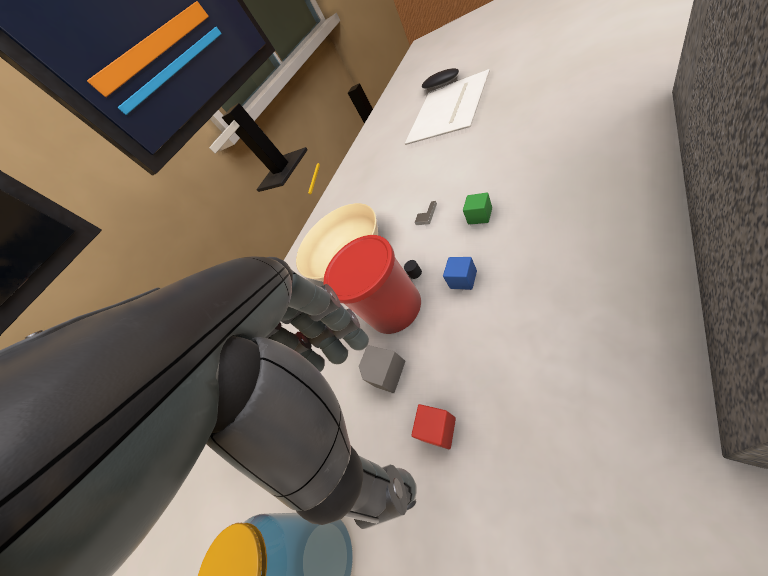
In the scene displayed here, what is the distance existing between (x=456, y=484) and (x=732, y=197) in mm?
331

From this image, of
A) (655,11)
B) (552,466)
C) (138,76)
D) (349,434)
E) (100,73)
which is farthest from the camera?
(138,76)

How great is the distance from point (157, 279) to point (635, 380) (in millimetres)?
1762

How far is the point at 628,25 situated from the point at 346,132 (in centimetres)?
221.1

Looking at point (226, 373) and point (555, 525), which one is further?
point (555, 525)

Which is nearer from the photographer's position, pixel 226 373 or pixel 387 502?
pixel 226 373

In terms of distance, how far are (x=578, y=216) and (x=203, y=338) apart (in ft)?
1.44

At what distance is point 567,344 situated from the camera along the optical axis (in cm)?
30.3

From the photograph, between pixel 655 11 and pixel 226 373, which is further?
pixel 655 11

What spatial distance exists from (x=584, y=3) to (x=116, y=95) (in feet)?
3.51

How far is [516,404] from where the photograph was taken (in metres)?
0.29

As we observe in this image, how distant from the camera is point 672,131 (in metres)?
0.38

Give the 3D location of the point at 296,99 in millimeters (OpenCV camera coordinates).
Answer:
(-610, -1315, 2021)

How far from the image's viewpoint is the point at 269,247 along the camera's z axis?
6.230 feet

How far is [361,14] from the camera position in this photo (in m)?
2.05

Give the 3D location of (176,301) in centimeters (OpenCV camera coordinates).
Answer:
(-5.5, 0.4, 7.7)

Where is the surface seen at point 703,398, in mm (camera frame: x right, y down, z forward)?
(259, 90, 235)

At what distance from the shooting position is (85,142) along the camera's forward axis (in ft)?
3.91

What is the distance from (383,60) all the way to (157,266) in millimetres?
2170

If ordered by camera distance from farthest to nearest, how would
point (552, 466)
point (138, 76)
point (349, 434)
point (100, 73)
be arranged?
point (138, 76) → point (100, 73) → point (349, 434) → point (552, 466)

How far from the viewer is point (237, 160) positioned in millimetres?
1703

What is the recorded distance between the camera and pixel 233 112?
0.84 metres

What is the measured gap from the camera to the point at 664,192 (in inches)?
13.40
